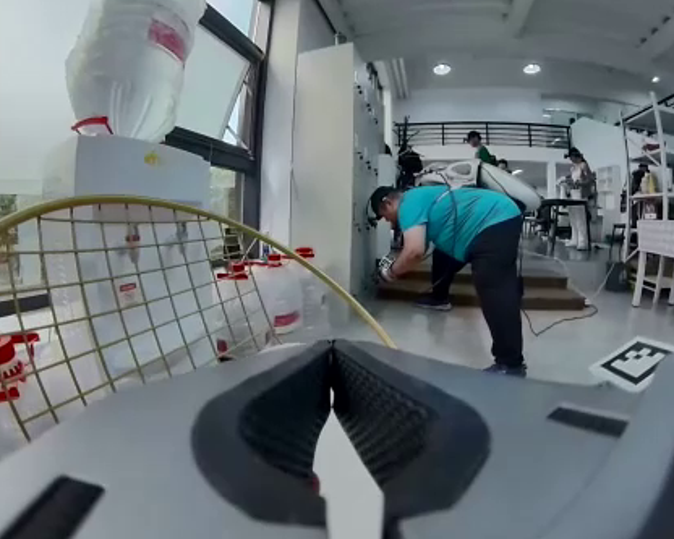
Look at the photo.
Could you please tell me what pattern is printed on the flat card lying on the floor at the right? Black-and-white square marker pattern
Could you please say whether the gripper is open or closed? The fingertips look closed together
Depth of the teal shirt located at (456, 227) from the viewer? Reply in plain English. The depth is 1.14 metres.
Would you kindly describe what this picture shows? A person in a teal top and dark cap bends over near some low steps in a bright indoor space, with a racket and a water dispenser with a large bottle on the left and a gripper in the foreground.
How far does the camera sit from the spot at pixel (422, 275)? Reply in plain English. The camera is 2.22 metres from the spot at pixel (422, 275).
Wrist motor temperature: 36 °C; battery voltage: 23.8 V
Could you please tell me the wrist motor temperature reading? 36 °C
